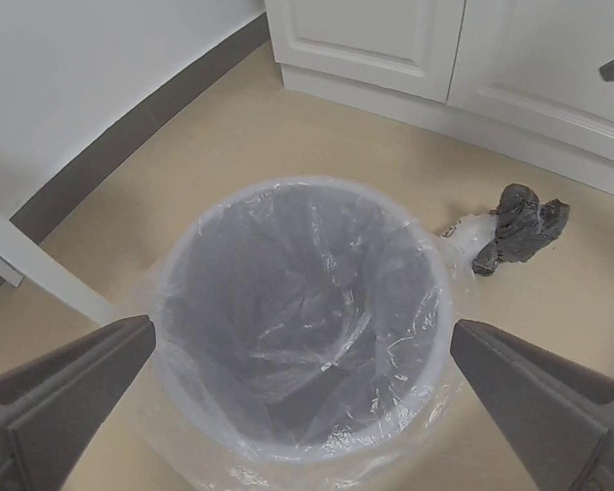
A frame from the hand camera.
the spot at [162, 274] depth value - 0.261 m
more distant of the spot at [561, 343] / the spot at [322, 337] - The spot at [561, 343]
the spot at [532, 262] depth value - 0.490 m
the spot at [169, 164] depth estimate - 0.671 m
